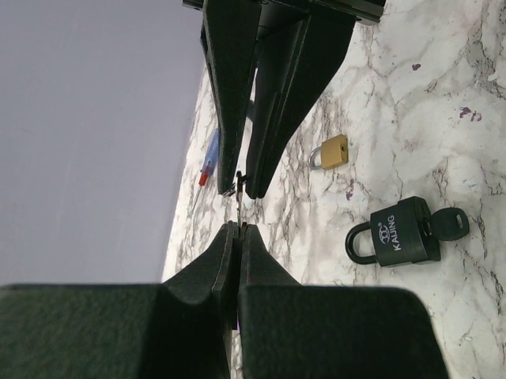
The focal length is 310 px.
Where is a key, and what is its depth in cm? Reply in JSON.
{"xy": [448, 223], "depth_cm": 24.6}
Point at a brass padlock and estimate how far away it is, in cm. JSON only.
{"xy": [333, 150], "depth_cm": 37.1}
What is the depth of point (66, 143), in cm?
62.2
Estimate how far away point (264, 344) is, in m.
0.031
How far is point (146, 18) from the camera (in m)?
0.738
